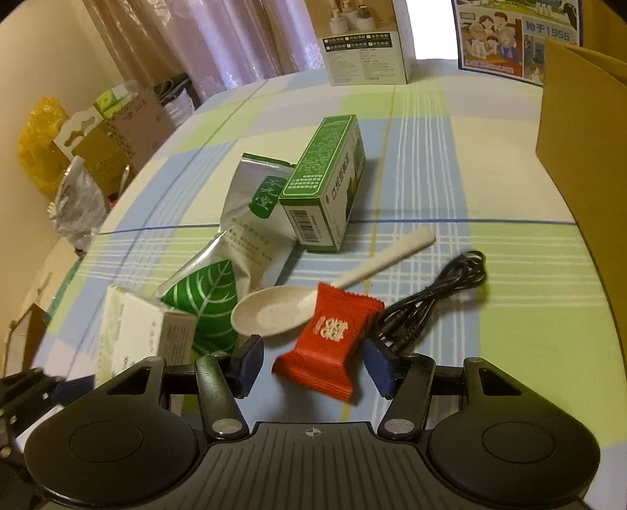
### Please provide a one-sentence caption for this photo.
A robotic gripper faces a checked cloth holding assorted packages, a spoon and a coiled black cable.

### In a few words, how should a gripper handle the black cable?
Grasp the bundled middle gently.

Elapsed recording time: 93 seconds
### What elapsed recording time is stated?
93 seconds

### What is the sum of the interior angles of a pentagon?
The interior angles of a pentagon sum to 540 degrees.

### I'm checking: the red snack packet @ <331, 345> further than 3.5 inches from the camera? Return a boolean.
True

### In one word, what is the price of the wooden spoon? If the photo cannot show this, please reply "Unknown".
Unknown

